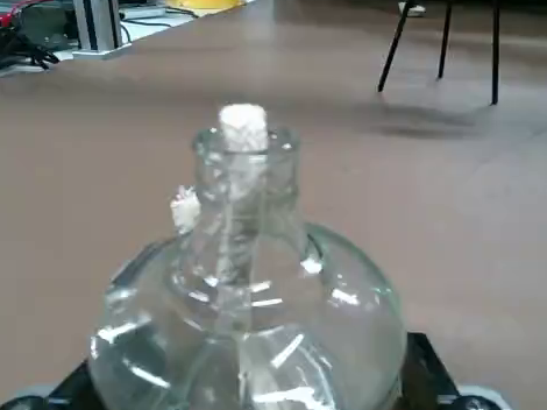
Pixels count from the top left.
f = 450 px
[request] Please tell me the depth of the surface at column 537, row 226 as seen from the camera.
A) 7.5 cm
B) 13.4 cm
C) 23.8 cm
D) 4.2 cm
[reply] C
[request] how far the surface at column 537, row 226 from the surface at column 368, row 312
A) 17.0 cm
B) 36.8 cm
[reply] A
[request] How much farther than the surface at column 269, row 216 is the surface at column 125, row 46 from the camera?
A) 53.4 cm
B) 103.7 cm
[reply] A
